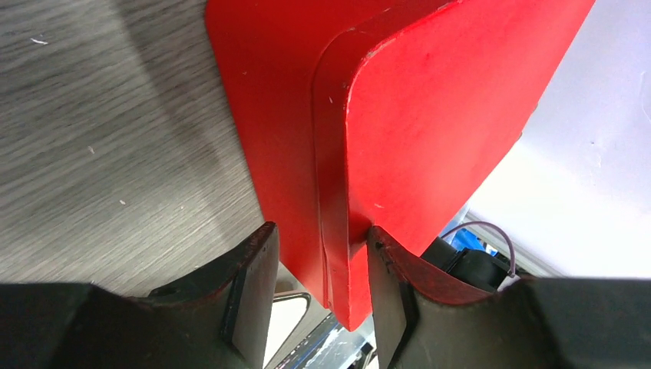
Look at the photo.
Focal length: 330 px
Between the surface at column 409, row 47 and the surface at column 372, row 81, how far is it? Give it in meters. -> About 0.016 meters apart.
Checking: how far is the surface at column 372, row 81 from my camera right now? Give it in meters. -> I'd estimate 0.085 meters.
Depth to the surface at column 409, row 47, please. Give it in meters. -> It's 0.089 meters away.
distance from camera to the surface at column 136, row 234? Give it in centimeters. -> It's 14.3 centimeters away.
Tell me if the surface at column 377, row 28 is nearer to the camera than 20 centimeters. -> yes
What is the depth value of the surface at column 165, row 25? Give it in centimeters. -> Estimated at 10.4 centimeters.
